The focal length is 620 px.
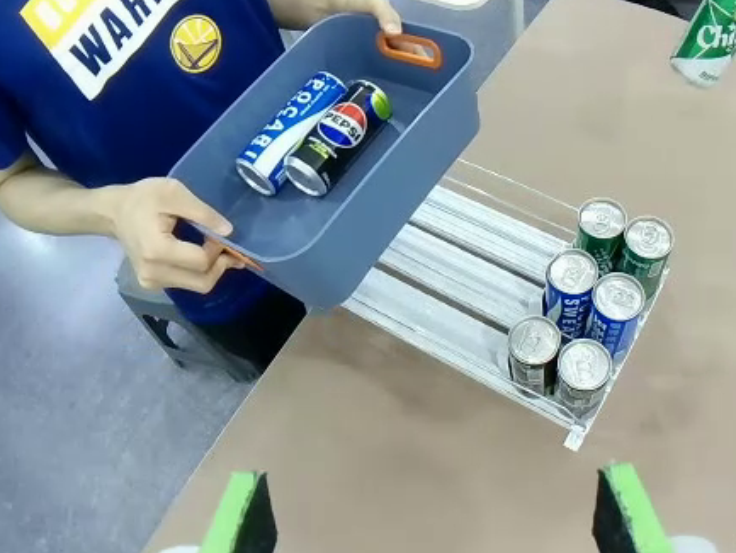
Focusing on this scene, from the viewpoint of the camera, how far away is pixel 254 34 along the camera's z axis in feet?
2.20

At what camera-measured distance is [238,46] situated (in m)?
0.66

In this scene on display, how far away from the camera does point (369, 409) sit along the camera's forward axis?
709mm

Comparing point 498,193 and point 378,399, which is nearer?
point 378,399

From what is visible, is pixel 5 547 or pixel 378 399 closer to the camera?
pixel 378 399

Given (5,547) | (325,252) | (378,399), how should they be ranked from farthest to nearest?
(5,547) → (378,399) → (325,252)

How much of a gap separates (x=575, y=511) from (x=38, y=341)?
2052 millimetres

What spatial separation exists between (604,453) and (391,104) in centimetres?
44.1

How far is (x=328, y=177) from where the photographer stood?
56.9cm

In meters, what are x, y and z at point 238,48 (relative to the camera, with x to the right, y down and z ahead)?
(-0.151, -0.258, 0.658)

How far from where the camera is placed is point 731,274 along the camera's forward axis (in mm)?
675

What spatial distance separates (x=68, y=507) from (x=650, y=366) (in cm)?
176.8

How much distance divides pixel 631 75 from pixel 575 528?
0.68m

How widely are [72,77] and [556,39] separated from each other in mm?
750

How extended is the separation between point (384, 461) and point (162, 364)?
1386 mm

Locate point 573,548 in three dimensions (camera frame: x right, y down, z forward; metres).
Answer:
(0.212, 0.289, 0.579)

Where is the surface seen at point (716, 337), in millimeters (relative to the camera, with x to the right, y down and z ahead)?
(412, 72, 645)

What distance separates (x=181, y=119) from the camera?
638mm

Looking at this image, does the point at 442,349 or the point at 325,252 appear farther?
the point at 442,349

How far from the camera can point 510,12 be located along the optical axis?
4.485 feet

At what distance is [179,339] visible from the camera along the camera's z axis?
1.89 meters

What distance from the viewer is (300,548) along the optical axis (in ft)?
2.13

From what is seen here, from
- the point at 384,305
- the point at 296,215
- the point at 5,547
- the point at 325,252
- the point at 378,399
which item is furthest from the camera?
the point at 5,547
